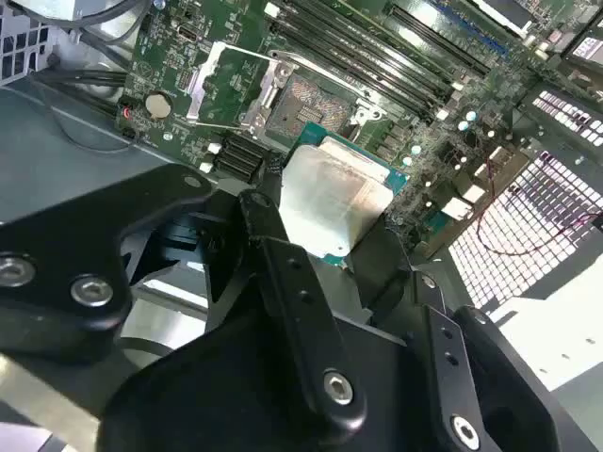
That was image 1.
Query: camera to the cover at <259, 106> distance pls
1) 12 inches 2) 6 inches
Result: 1
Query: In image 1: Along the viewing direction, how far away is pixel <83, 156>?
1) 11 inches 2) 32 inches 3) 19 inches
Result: 1
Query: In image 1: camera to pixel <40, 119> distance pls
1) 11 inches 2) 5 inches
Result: 1
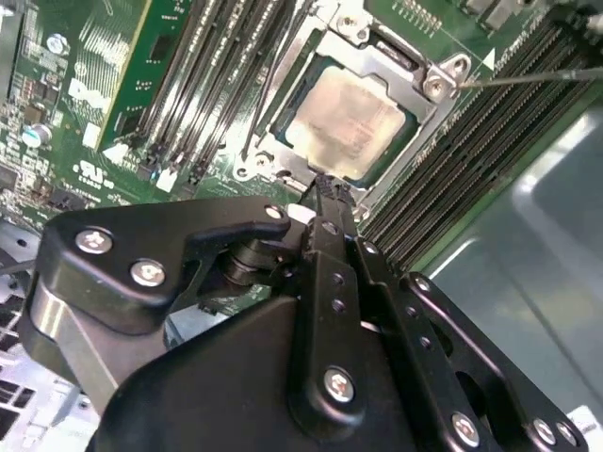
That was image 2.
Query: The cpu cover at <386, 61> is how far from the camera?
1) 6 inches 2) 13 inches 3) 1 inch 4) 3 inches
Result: 1
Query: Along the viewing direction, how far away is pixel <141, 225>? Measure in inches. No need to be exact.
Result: 3 inches
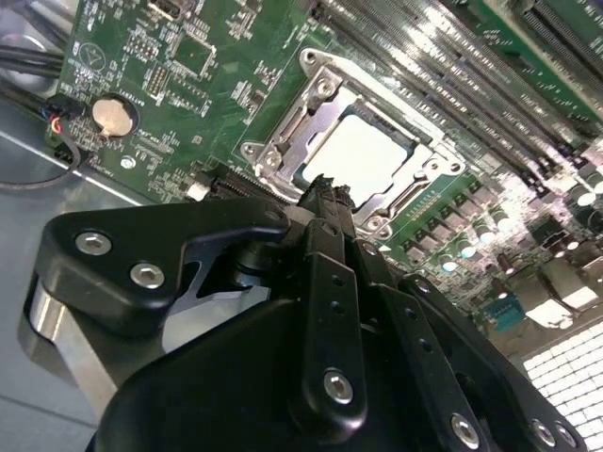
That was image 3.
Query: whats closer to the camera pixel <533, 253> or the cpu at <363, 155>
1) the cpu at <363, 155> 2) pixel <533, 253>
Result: 1
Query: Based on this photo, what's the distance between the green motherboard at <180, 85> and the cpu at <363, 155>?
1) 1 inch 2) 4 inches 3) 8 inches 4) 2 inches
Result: 2
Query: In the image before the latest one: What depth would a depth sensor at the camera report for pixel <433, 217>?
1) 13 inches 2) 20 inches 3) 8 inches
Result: 3
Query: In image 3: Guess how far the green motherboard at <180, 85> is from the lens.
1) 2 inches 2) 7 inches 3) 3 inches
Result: 2
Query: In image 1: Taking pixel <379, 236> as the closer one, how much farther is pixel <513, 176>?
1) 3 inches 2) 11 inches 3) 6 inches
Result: 3
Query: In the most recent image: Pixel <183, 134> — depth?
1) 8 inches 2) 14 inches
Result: 1
